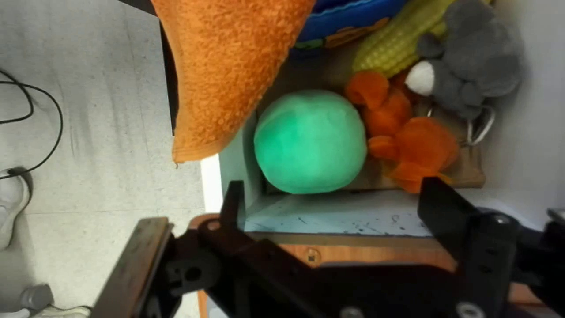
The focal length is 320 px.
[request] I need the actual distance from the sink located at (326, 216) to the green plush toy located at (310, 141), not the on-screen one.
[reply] Roughly 43mm.
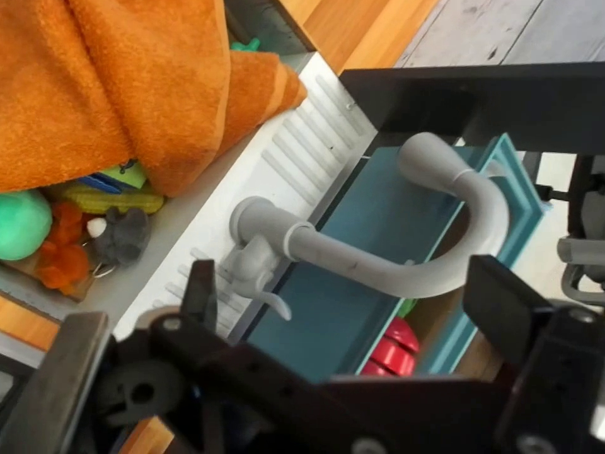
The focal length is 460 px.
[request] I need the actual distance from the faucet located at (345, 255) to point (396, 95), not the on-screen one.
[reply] Roughly 168mm.
